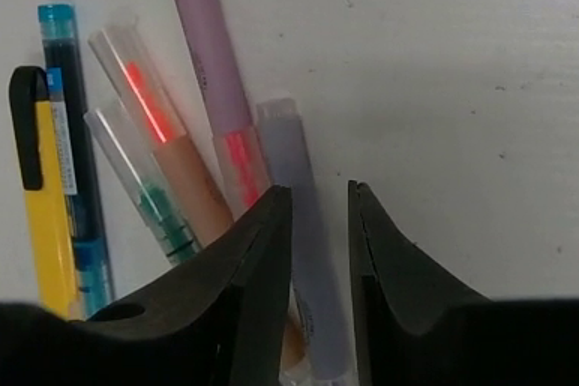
Relative to the orange marker at [164, 131], is the lilac pen at [288, 153] on the left or the right in the image? Answer: right
gripper goes 3 cm forward, fingertips past the lilac pen at [288, 153]? Answer: Yes.
If the gripper moves 6.1 cm forward, will its fingertips undershoot the orange marker at [164, 131]? Answer: No.
